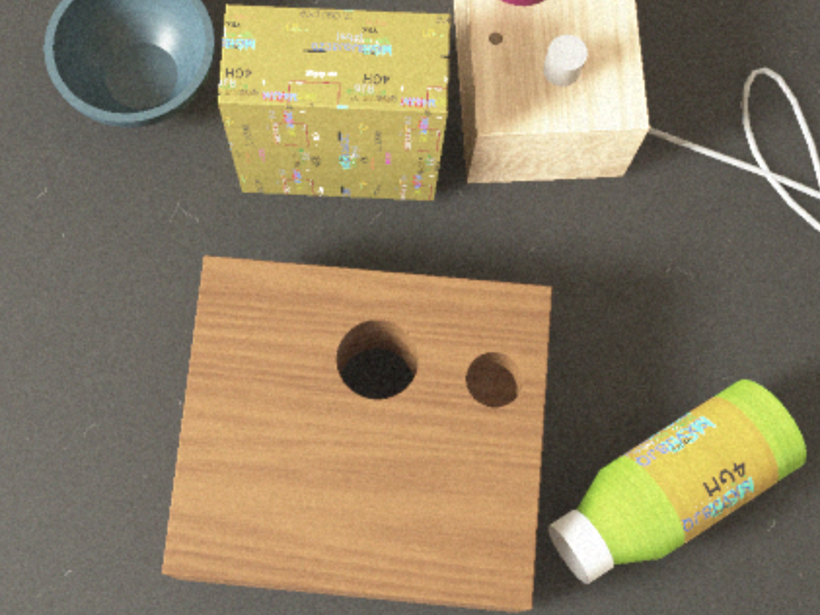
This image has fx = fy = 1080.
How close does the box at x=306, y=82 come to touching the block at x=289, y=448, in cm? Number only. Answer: 5.1
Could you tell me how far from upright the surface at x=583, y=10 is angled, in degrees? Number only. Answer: 90
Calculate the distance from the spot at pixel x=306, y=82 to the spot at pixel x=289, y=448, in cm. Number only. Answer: 15.2
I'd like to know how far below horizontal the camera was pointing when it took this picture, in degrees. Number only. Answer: 72
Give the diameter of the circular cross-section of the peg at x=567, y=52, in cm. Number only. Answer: 1.7
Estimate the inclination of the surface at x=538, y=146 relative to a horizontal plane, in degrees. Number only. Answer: 90
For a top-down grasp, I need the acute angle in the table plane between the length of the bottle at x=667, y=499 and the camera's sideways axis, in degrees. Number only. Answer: 33
